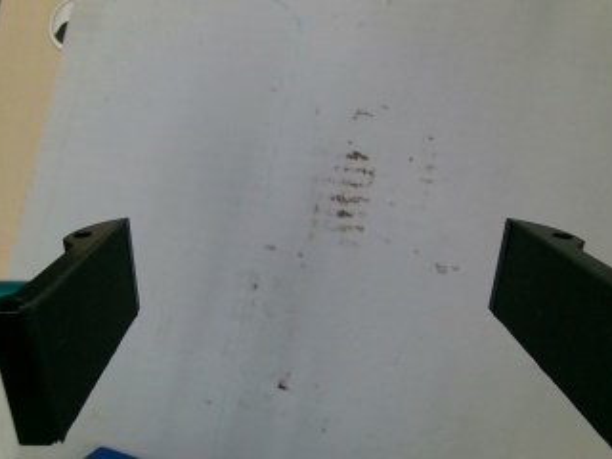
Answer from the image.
Q1. From this vantage point, how far off is the brown smudges at (x=347, y=188), in cm?
A1. 31.7 centimetres.

Q2. Figure out the depth difference between the spot at pixel (x=222, y=58) and the closer spot at pixel (x=597, y=347)
In cm, please.
A2. 25.4 centimetres.

Q3. What is the distance between the camera and the spot at pixel (x=509, y=427), in cm?
A3. 29.6 centimetres.

Q4. How far off is the spot at pixel (x=349, y=268) from whoever took this picture, in cm?
A4. 31.1 centimetres.

Q5. Camera-to-spot at pixel (x=345, y=220) range, in cm?
A5. 31.4 centimetres.

Q6. The spot at pixel (x=440, y=67) — depth, in cm?
A6. 32.1 centimetres.

